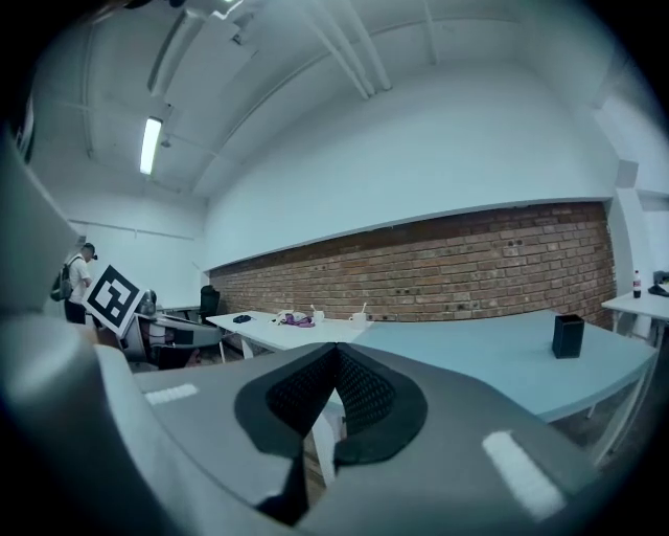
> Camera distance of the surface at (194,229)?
265 centimeters
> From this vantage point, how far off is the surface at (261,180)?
169 centimeters
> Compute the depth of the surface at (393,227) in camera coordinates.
105 centimeters
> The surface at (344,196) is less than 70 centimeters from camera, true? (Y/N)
N
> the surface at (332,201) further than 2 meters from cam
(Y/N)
N
